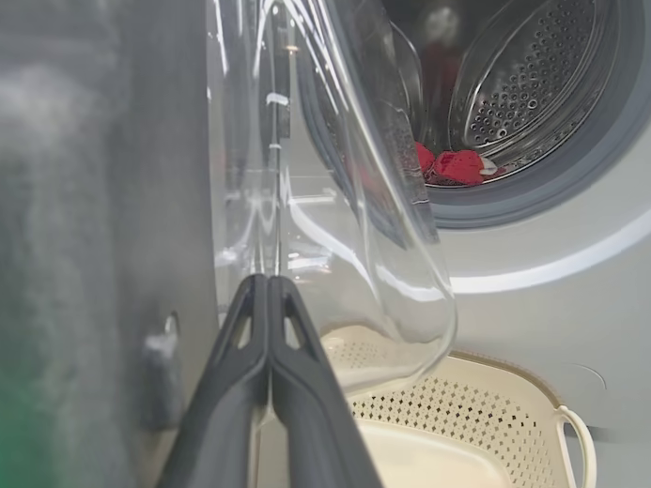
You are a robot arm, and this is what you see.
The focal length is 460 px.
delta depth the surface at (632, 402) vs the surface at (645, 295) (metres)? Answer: 0.083
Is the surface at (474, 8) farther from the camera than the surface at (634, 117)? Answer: Yes.
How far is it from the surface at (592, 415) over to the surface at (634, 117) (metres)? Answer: 0.364
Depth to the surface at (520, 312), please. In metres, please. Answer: 0.533
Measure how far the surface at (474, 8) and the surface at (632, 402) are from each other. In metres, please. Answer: 0.514
